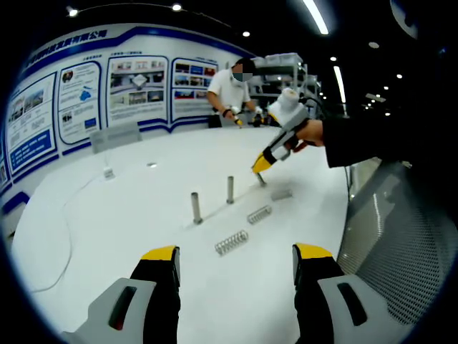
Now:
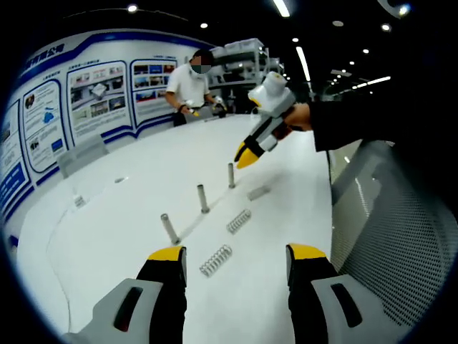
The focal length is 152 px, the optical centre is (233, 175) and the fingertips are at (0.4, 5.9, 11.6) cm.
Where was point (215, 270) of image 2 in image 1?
[230, 251]
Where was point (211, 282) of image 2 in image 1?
[223, 260]
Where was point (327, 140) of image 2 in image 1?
[338, 156]
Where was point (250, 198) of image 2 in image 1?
[273, 198]
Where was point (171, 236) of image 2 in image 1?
[195, 215]
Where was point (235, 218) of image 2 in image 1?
[257, 211]
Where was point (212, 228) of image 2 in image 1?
[234, 216]
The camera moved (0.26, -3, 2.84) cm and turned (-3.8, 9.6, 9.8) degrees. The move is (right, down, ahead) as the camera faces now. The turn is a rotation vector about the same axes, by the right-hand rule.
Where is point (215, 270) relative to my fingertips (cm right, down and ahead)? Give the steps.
In image 1: (230, 251)
Lens distortion: too large to triangulate
Estimated depth ≈ 17.5 cm
Right of the camera ≈ -2.4 cm
Down from the camera ≈ 12.6 cm
Offset = (right, down, depth) - fingertips = (-2.4, 12.6, 17.5) - (0.4, 5.9, 11.6) = (-2.8, 6.7, 5.9) cm
Would the fingertips close on that exact spot? no
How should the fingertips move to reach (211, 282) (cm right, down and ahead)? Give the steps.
In image 1: (223, 260)
Lens distortion: too large to triangulate
Estimated depth ≈ 15.8 cm
Right of the camera ≈ -2.8 cm
Down from the camera ≈ 13.6 cm
Offset = (right, down, depth) - fingertips = (-2.8, 13.6, 15.8) - (0.4, 5.9, 11.6) = (-3.2, 7.7, 4.2) cm
Would the fingertips close on that exact spot? no
